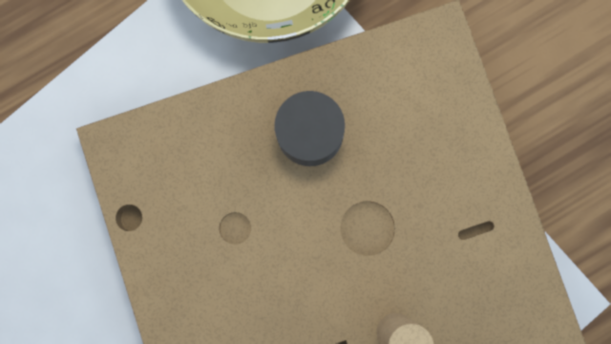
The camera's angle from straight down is 6 deg.
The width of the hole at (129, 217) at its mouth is 0.013 m.
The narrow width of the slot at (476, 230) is 0.005 m.
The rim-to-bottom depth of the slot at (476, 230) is 0.008 m.
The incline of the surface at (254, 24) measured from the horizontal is 41 deg.
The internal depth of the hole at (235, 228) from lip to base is 0.004 m.
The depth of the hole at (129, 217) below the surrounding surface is 0.012 m.
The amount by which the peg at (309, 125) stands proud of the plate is 0.024 m.
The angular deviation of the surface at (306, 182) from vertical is 90 deg.
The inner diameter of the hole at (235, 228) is 0.016 m.
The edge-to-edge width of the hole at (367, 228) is 0.027 m.
